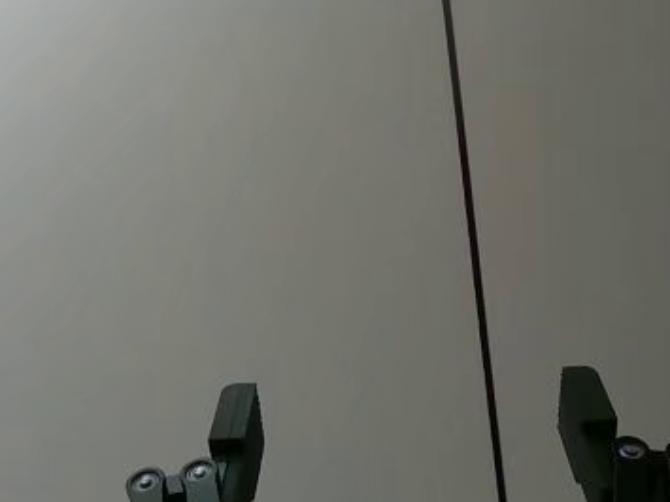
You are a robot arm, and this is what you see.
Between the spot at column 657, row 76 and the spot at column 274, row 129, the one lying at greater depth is the spot at column 274, row 129.
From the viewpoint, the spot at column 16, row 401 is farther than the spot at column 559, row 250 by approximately 0.145m.
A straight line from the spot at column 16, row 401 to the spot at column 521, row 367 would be 0.340m long.
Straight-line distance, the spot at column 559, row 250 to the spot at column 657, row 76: 0.101m.
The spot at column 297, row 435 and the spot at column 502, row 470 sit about 0.119m from each other.
